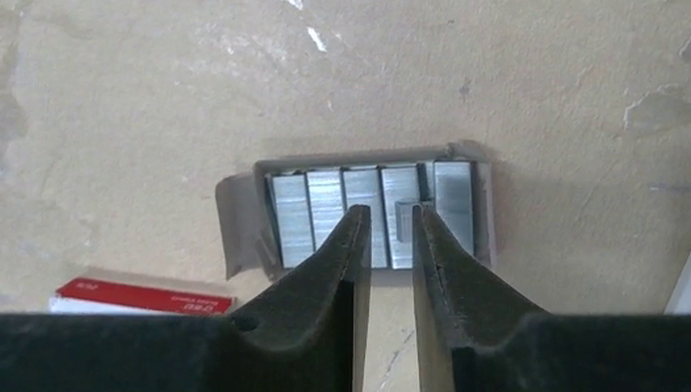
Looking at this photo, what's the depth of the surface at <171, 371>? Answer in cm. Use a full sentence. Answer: The range from the camera to the surface at <171, 371> is 3.5cm.
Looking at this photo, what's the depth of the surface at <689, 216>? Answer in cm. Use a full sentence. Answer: The range from the camera to the surface at <689, 216> is 17.5cm.
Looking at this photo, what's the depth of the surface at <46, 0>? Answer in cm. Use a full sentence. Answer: The range from the camera to the surface at <46, 0> is 21.6cm.
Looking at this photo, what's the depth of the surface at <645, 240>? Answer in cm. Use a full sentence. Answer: The range from the camera to the surface at <645, 240> is 18.0cm.
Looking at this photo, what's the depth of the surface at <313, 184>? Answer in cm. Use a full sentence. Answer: The range from the camera to the surface at <313, 184> is 19.7cm.
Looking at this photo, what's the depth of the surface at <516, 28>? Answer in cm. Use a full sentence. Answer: The range from the camera to the surface at <516, 28> is 17.6cm.
